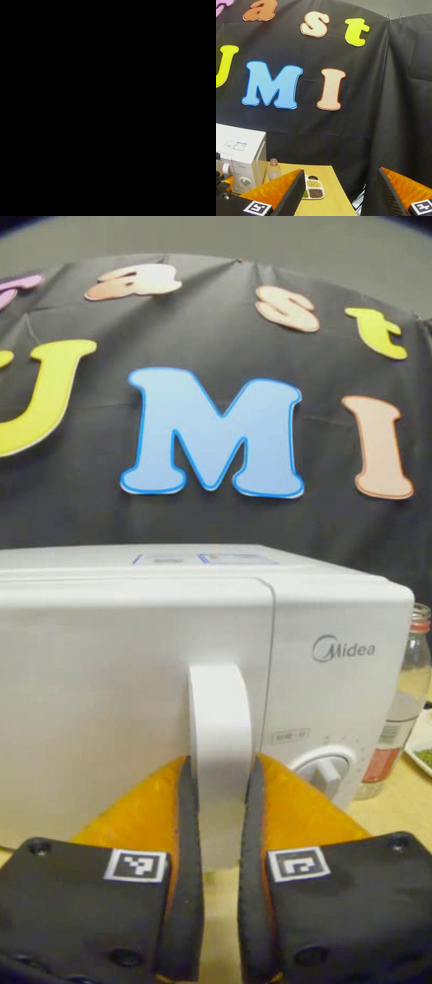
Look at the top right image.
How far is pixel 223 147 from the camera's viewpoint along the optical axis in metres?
0.459

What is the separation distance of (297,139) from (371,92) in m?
0.632

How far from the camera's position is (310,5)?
80.6 centimetres

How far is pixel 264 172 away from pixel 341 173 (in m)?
0.651

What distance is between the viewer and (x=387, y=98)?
0.851 m

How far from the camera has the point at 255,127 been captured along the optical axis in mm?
857

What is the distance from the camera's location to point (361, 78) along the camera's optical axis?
3.255 ft

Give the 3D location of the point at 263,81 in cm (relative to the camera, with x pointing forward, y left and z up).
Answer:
(83.0, 37.2, 18.1)

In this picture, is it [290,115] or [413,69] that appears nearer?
[413,69]

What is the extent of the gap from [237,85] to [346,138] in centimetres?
84.5

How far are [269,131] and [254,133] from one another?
234 millimetres

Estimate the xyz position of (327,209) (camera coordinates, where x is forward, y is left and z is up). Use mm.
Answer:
(493, -1, -499)

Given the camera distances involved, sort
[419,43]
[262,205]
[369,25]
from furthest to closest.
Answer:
[369,25]
[419,43]
[262,205]

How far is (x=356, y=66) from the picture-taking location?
978mm

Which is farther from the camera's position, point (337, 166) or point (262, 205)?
point (337, 166)

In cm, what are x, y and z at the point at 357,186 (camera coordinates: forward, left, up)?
(114.2, -28.5, -82.3)

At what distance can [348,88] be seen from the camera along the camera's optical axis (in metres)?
0.988

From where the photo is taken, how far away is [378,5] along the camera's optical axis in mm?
1017

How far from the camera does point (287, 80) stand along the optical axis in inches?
34.29

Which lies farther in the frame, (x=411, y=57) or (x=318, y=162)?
(x=318, y=162)

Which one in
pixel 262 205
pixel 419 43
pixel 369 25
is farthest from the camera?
pixel 369 25

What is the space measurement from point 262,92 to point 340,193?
776 mm

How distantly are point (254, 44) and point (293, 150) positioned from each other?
0.819 m
